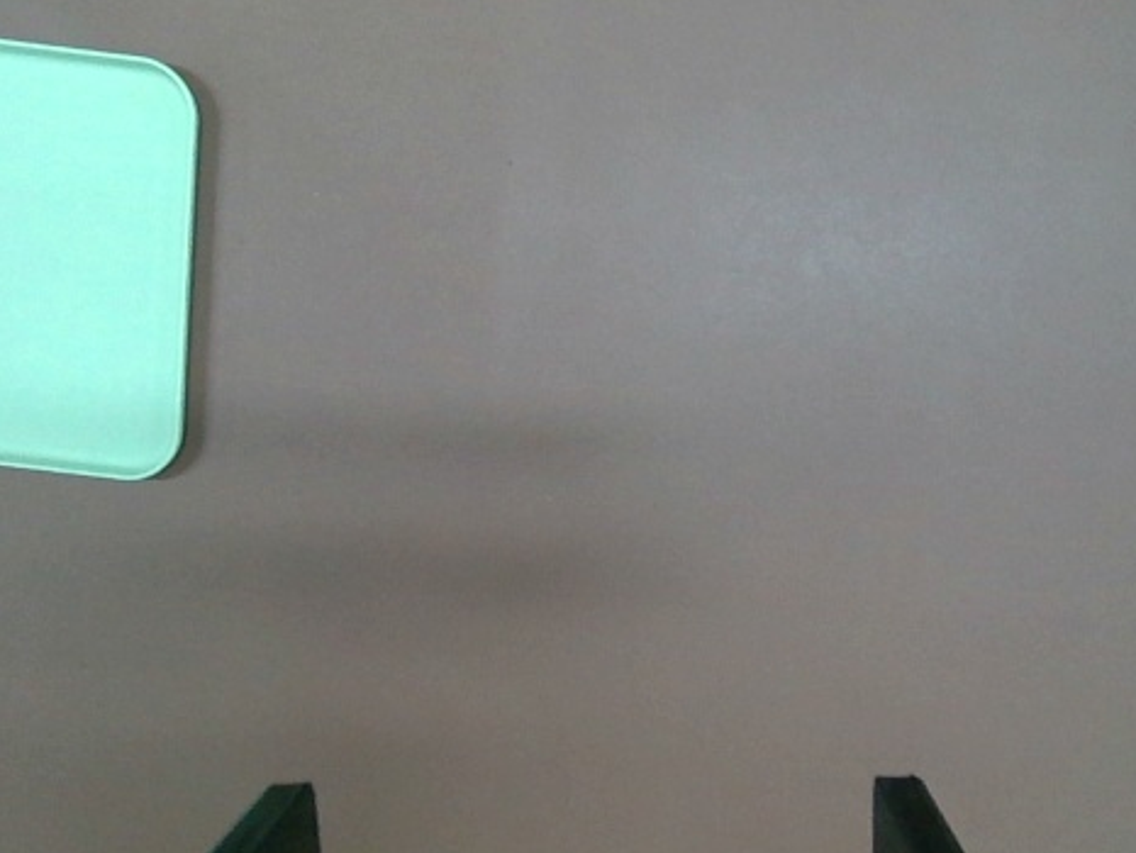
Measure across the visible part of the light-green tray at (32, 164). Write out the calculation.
Real size ≈ 26.6 cm
Edges: (18, 464), (37, 45)
Apparent size = sqrt((37 - 18)^2 + (464 - 45)^2) = 419 px
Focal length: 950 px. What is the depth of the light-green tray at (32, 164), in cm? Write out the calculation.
Depth = focal length * real size / apparent size = 950 * 26.6 / 419 = 60.3 cm
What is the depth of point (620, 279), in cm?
60.4
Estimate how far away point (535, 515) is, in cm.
62.5
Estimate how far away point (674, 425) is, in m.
0.62
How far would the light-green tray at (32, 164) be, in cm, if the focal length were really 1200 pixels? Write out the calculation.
Depth = focal length * real size / apparent size = 1200 * 26.6 / 419 = 76.2 cm
